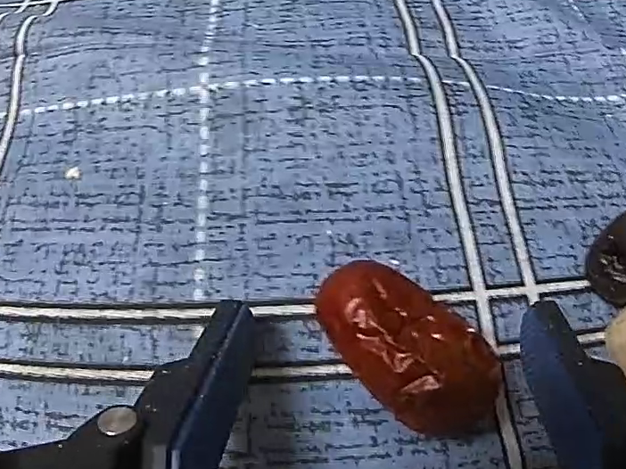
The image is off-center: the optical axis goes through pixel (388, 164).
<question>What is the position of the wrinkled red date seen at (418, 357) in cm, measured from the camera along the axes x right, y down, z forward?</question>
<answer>(0.6, 3.8, 10.5)</answer>
